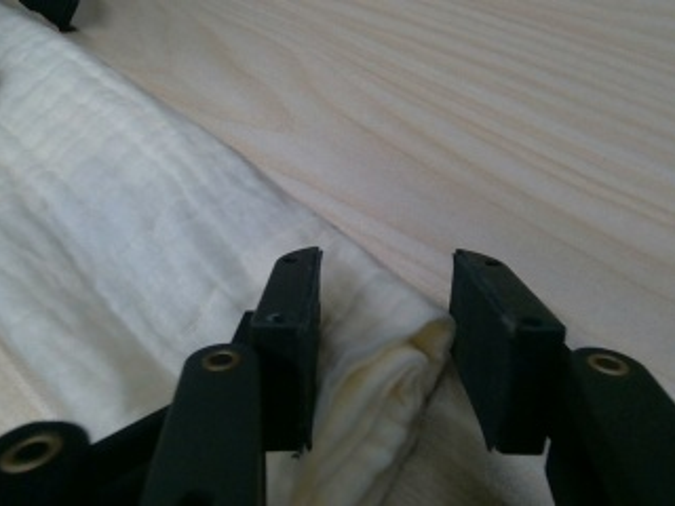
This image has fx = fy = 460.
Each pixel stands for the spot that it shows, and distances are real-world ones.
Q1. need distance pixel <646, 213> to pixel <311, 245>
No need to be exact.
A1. Estimated: 9cm.

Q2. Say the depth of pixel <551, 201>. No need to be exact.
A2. Maybe 13cm.

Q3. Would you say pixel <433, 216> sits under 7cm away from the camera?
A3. No

